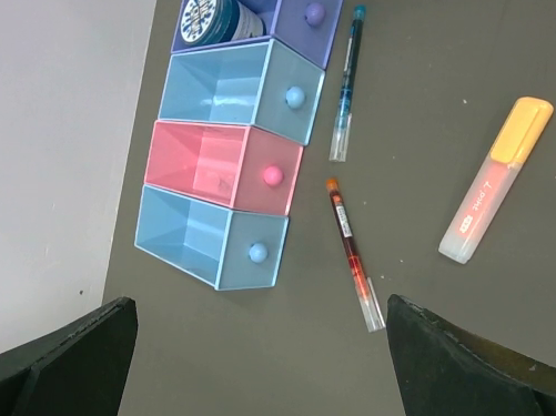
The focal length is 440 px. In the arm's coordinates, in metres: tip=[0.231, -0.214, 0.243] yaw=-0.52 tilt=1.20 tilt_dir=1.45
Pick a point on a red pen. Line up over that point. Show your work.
Red pen: at (363, 283)
Spot straight below the gripper: (492, 313)
Gap right in the picture ≈ -0.096 m
Gap up in the picture ≈ 0.027 m
Picture right, in the arm's axes = (cos(yaw), sin(yaw)) = (cos(-0.52), sin(-0.52)) = (0.868, -0.497)
Picture up, in the arm's axes = (-sin(yaw), cos(yaw)) = (0.497, 0.868)
Move = gap right × picture right + gap up × picture up = -0.096 × (0.868, -0.497) + 0.027 × (0.497, 0.868) = (-0.070, 0.071) m
New position = tip + move = (0.231, -0.214) + (-0.070, 0.071) = (0.161, -0.143) m
Length of the move = √((-0.070)² + 0.071²) = 0.100 m
Lined up already (within 0.02 m)? 0.100 ≥ 0.02, so no
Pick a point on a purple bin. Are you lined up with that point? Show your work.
Purple bin: at (299, 12)
Spot straight below the gripper: (492, 313)
Gap right in the picture ≈ -0.112 m
Gap up in the picture ≈ 0.263 m
Picture right, in the arm's axes = (cos(yaw), sin(yaw)) = (cos(-0.52), sin(-0.52)) = (0.868, -0.497)
Picture up, in the arm's axes = (-sin(yaw), cos(yaw)) = (0.497, 0.868)
Move = gap right × picture right + gap up × picture up = -0.112 × (0.868, -0.497) + 0.263 × (0.497, 0.868) = (0.033, 0.284) m
New position = tip + move = (0.231, -0.214) + (0.033, 0.284) = (0.264, 0.070) m
Length of the move = √(0.033² + 0.284²) = 0.286 m
Lined up (within 0.02 m)? 0.286 ≥ 0.02, so no
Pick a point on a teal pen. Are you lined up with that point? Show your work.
Teal pen: at (343, 123)
Spot straight below the gripper: (492, 313)
Gap right in the picture ≈ -0.106 m
Gap up in the picture ≈ 0.173 m
Picture right, in the arm's axes = (cos(yaw), sin(yaw)) = (cos(-0.52), sin(-0.52)) = (0.868, -0.497)
Picture up, in the arm's axes = (-sin(yaw), cos(yaw)) = (0.497, 0.868)
Move = gap right × picture right + gap up × picture up = -0.106 × (0.868, -0.497) + 0.173 × (0.497, 0.868) = (-0.006, 0.203) m
New position = tip + move = (0.231, -0.214) + (-0.006, 0.203) = (0.225, -0.011) m
Length of the move = √((-0.006)² + 0.203²) = 0.203 m
Lined up (within 0.02 m)? 0.203 ≥ 0.02, so no
